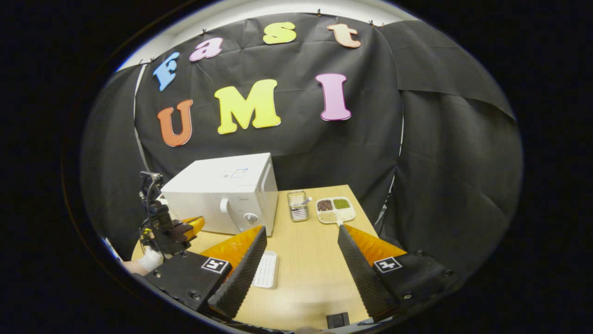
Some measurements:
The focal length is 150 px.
From the white ridged tray located at (266, 270), how far is the metal container located at (298, 207)?
Options: 509mm | 188mm | 310mm | 837mm
310mm
i need the depth for the metal container located at (298, 207)
Options: 1093mm | 583mm
583mm
I want to know how far the microwave located at (226, 195) is from the camera.
Options: 548mm | 385mm | 779mm
385mm
The white ridged tray located at (266, 270) is how far from the camera?
Options: 341mm | 178mm | 655mm
341mm
